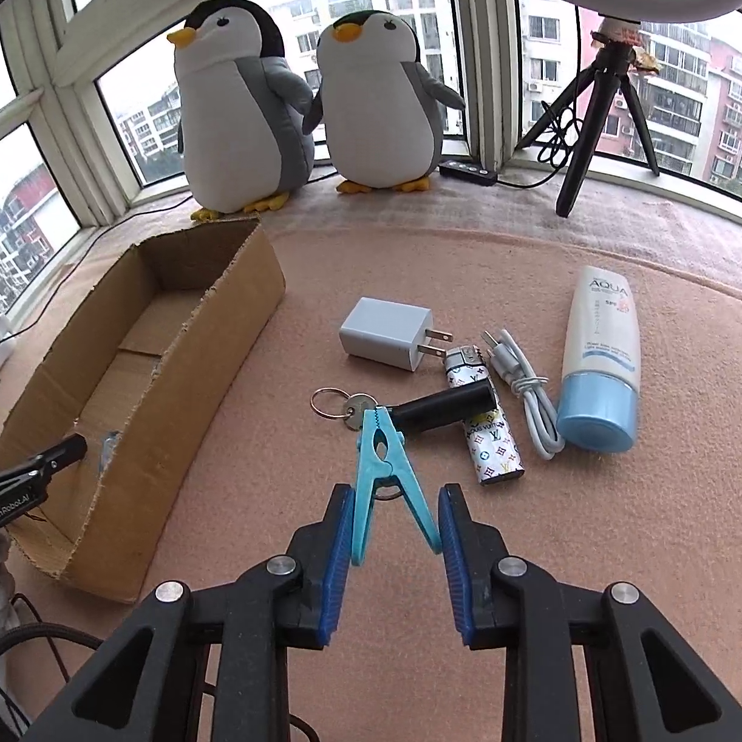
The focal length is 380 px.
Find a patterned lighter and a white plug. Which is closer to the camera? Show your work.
Patterned lighter: at (493, 449), depth ≈ 17.5 cm
White plug: at (392, 334), depth ≈ 20.9 cm
Comparison: 17.5 < 20.9
Closer: patterned lighter
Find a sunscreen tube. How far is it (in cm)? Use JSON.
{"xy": [601, 356], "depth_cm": 17.5}
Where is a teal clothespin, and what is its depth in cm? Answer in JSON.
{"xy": [392, 470], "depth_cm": 11.9}
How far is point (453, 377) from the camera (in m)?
0.204
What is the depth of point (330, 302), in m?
0.266
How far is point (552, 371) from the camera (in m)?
0.208
